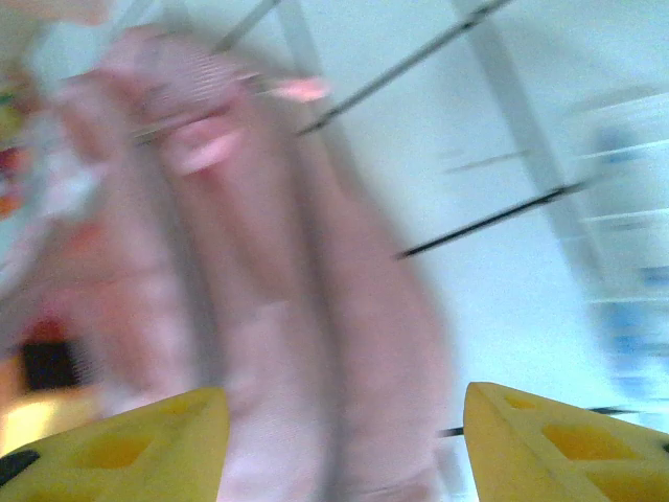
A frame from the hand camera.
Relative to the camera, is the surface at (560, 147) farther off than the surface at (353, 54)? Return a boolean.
False
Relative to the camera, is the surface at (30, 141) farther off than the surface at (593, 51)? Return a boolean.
True
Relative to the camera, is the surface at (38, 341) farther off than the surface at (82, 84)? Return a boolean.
False
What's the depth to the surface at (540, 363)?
200 mm.
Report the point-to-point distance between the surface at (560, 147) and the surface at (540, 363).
103 mm.
